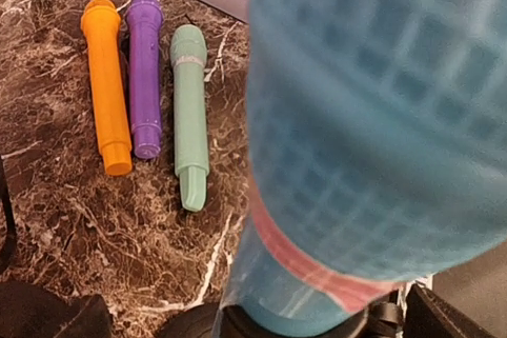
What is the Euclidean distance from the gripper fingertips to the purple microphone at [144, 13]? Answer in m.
0.398 m
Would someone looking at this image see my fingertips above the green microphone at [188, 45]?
no
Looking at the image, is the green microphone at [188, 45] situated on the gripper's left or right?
left
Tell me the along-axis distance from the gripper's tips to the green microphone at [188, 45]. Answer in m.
0.347 m
